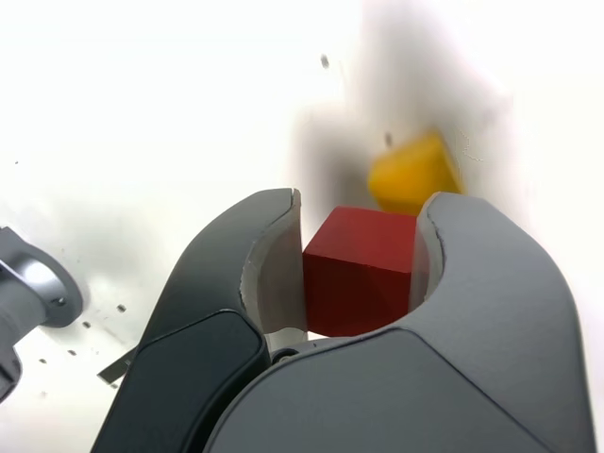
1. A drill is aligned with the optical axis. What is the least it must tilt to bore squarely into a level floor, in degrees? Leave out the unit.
33
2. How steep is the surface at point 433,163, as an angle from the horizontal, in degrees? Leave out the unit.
5
